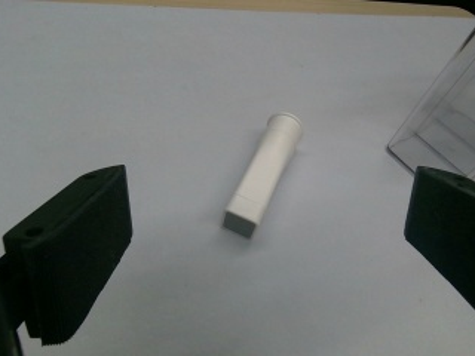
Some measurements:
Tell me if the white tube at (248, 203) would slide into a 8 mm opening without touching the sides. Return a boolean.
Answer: false
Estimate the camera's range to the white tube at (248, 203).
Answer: It's roughly 175 mm from the lens.
